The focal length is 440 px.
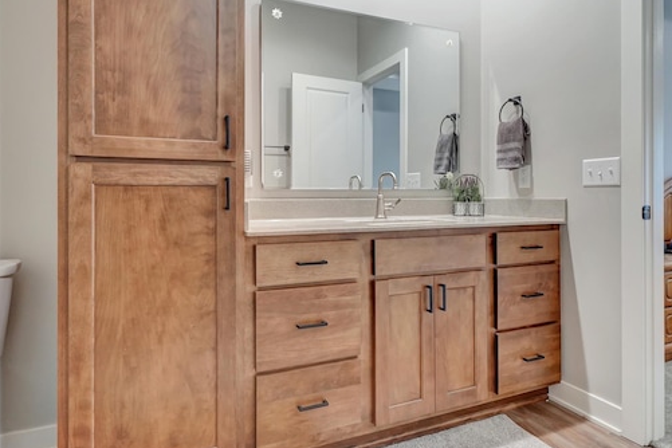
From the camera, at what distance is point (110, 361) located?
1.38 meters

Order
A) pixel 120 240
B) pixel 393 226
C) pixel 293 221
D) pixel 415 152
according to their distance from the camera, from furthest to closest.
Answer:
pixel 415 152 > pixel 293 221 > pixel 393 226 > pixel 120 240

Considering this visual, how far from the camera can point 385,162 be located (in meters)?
2.36

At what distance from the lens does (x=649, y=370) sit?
1720mm

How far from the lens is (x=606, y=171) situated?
1.81 metres

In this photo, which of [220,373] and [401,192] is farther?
[401,192]

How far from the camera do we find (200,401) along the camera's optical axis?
1466 millimetres

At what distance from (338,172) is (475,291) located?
888 millimetres

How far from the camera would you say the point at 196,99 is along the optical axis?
1.43 m

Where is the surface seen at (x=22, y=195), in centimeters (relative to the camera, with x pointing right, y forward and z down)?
(-119, 173, -11)

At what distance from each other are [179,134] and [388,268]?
2.88ft

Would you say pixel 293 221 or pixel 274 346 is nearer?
pixel 274 346

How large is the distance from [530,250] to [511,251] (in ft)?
0.38

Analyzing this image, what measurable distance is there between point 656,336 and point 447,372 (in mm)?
824

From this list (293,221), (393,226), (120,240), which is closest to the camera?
(120,240)

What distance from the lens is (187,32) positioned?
4.62 ft

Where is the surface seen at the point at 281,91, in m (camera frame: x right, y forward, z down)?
(-0.26, 2.11, -0.63)

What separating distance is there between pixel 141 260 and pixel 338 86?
1.32m

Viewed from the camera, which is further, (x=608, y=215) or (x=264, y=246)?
(x=608, y=215)

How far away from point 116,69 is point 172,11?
25 cm

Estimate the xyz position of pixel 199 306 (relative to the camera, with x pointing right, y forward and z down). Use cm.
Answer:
(-44, 145, 26)

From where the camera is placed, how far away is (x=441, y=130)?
8.13 feet

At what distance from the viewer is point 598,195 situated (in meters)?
1.87
